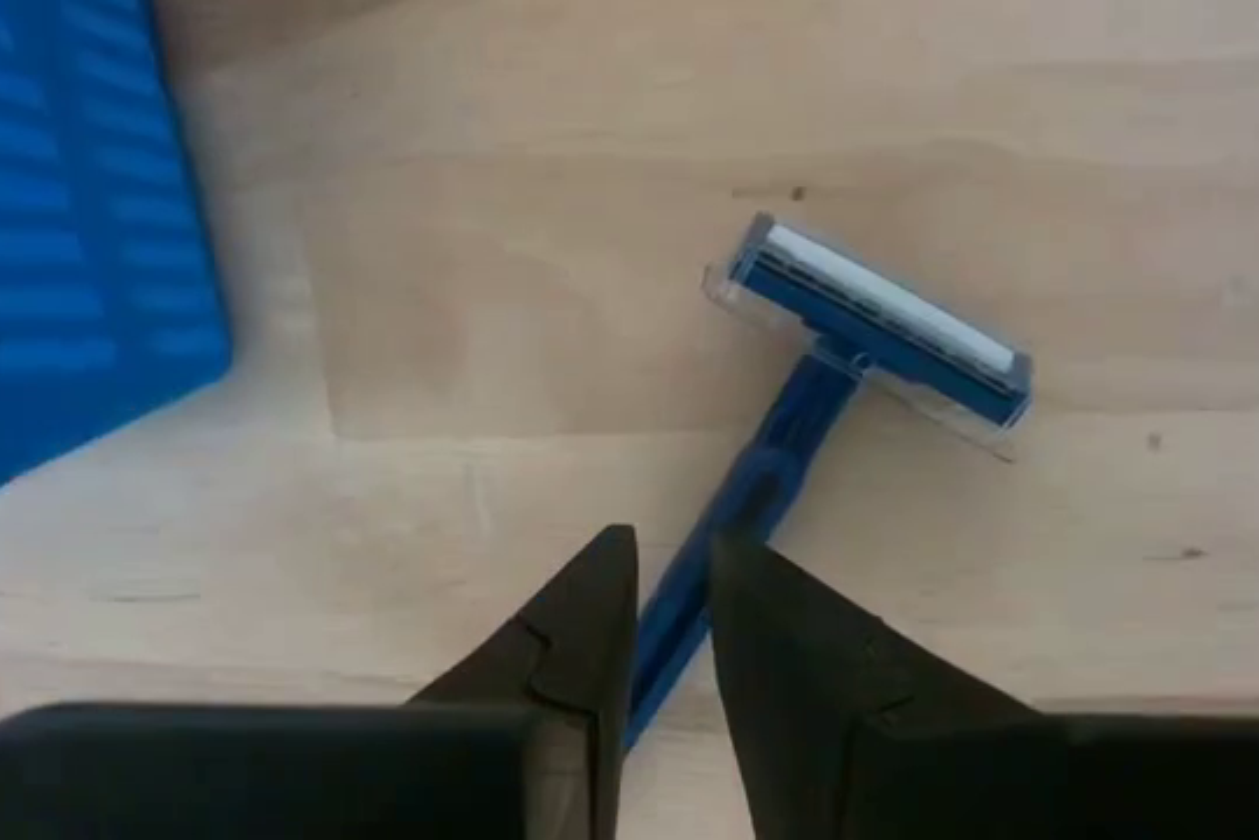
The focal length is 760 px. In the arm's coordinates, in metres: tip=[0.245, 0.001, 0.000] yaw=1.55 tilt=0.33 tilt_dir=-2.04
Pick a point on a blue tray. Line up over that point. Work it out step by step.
Blue tray: at (47, 290)
Going straight down, the gripper lands at: (703, 523)
Offset right in the picture ≈ -0.082 m
Offset up in the picture ≈ 0.037 m
Picture right, in the arm's axes = (cos(yaw), sin(yaw)) = (cos(1.55), sin(1.55)) = (0.021, 1.000)
Picture up, in the arm's axes = (-sin(yaw), cos(yaw)) = (-1.000, 0.021)
Move = offset right * picture right + offset up * picture up = -0.082 * (0.021, 1.000) + 0.037 * (-1.000, 0.021) = (-0.039, -0.081) m
Target = tip + move = (0.245, 0.001) + (-0.039, -0.081) = (0.206, -0.080) m
Distance to move = sqrt((-0.039)^2 + (-0.081)^2) = 0.090 m
Already lined up (within 0.02 m)? 0.090 >= 0.02, so no
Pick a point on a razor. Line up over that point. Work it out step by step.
Razor: at (793, 283)
Going straight down, the gripper lands at: (703, 523)
Offset right in the picture ≈ 0.013 m
Offset up in the picture ≈ 0.038 m
Picture right, in the arm's axes = (cos(yaw), sin(yaw)) = (cos(1.55), sin(1.55)) = (0.021, 1.000)
Picture up, in the arm's axes = (-sin(yaw), cos(yaw)) = (-1.000, 0.021)
Move = offset right * picture right + offset up * picture up = 0.013 * (0.021, 1.000) + 0.038 * (-1.000, 0.021) = (-0.038, 0.014) m
Target = tip + move = (0.245, 0.001) + (-0.038, 0.014) = (0.207, 0.015) m
Distance to move = sqrt((-0.038)^2 + 0.014^2) = 0.040 m
Already lined up (within 0.02 m)? 0.040 >= 0.02, so no
